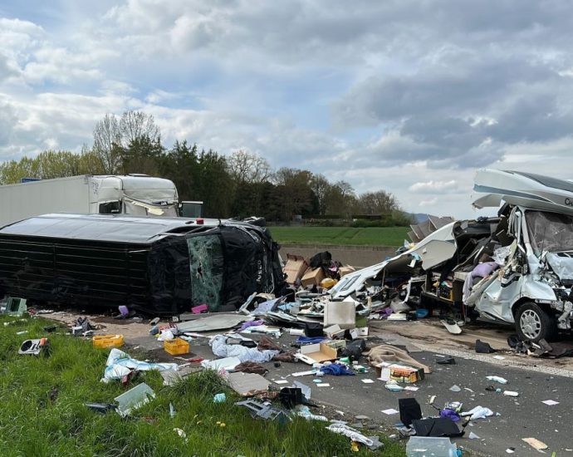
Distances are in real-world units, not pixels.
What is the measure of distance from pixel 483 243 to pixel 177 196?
10.6 meters

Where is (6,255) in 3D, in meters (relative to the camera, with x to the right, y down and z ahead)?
(-6.02, 0.58, 11.56)

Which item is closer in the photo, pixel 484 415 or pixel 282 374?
pixel 484 415

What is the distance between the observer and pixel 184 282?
32.3 ft

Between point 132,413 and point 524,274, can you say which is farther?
point 524,274

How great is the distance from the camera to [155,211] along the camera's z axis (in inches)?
623

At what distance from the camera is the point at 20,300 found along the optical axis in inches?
408

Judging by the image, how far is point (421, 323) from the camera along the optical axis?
9.77m

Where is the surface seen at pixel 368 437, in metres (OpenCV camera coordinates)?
(0.61, 1.55, 3.99)

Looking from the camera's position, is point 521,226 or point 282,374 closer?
point 282,374

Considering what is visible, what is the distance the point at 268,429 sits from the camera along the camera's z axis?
3.97m

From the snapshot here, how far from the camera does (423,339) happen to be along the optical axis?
8422 mm

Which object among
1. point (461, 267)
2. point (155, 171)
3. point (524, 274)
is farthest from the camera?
point (155, 171)

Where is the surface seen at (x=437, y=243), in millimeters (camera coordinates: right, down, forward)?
(2773, 283, 9906)

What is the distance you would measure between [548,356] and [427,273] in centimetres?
355

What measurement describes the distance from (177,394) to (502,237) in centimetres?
634

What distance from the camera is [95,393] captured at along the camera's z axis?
497 cm

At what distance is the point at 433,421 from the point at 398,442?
0.38 m

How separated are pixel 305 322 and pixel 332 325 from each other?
0.64 meters

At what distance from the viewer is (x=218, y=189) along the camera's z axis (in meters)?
54.6

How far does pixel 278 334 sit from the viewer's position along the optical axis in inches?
324

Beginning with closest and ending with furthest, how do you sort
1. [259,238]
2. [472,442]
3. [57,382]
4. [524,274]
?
[472,442] → [57,382] → [524,274] → [259,238]

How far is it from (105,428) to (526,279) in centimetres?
578
